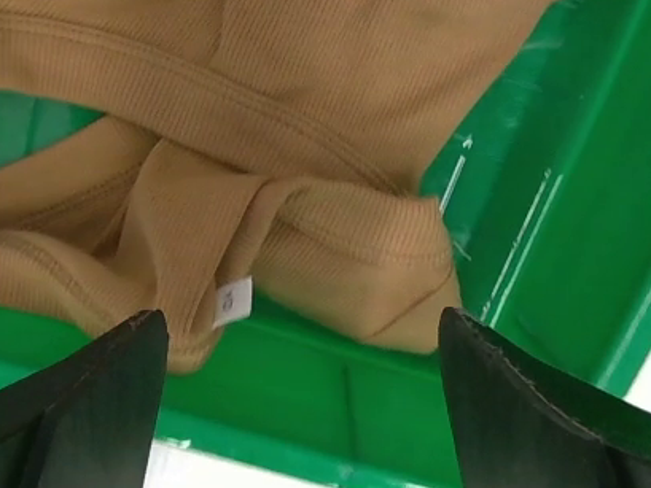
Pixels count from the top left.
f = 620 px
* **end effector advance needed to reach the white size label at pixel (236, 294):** 1.6 cm
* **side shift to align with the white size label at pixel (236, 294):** left: 1.7 cm
